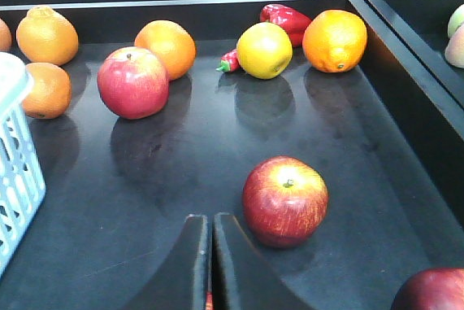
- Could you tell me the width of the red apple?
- approx. 0.074 metres
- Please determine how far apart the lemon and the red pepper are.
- approx. 0.138 metres
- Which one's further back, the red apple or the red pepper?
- the red pepper
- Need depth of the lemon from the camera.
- approx. 0.594 metres
